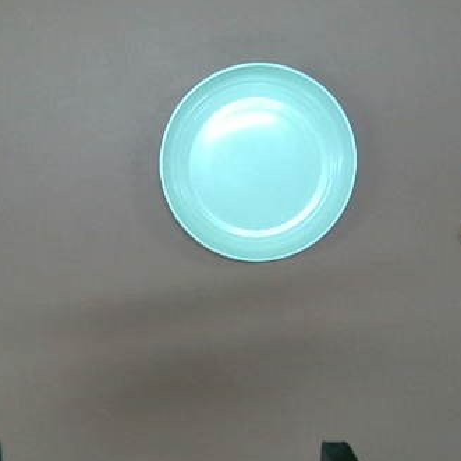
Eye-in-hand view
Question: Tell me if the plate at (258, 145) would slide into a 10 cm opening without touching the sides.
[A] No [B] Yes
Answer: [A] No

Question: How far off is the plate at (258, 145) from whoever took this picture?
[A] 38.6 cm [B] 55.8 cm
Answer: [B] 55.8 cm

